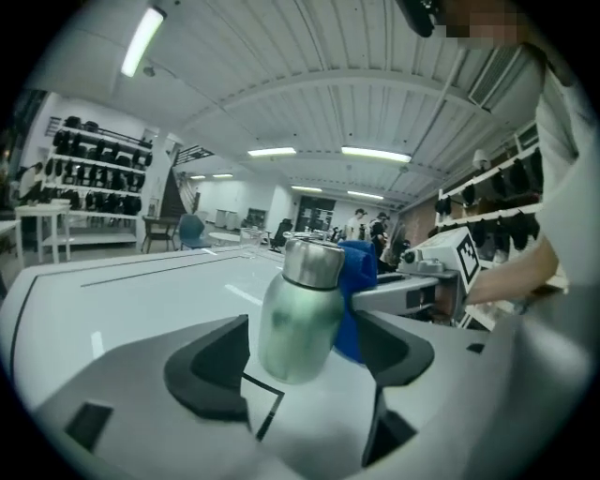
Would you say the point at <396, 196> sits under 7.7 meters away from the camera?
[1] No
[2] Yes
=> [2] Yes
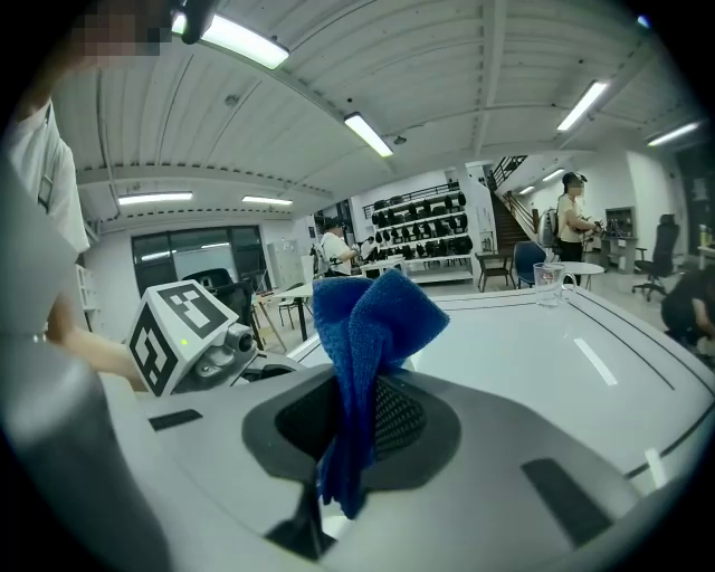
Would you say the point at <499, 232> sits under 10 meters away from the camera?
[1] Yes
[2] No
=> [1] Yes
